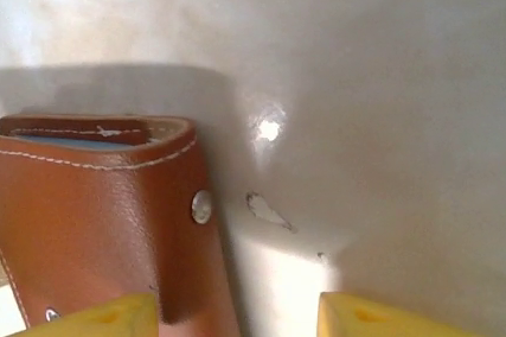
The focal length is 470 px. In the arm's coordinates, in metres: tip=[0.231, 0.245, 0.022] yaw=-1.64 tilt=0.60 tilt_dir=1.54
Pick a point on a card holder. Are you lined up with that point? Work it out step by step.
Card holder: at (81, 216)
Going straight down, the gripper lands at: (270, 275)
Offset right in the picture ≈ -0.036 m
Offset up in the picture ≈ 0.014 m
Picture right, in the arm's axes = (cos(yaw), sin(yaw)) = (cos(-1.64), sin(-1.64)) = (-0.069, -0.998)
Picture up, in the arm's axes = (-sin(yaw), cos(yaw)) = (0.998, -0.069)
Move = offset right * picture right + offset up * picture up = -0.036 * (-0.069, -0.998) + 0.014 * (0.998, -0.069) = (0.016, 0.035) m
Goal = tip + move = (0.231, 0.245) + (0.016, 0.035) = (0.247, 0.280) m
Distance to move = sqrt(0.016^2 + 0.035^2) = 0.038 m
Lined up (within 0.02 m)? 0.038 >= 0.02, so no
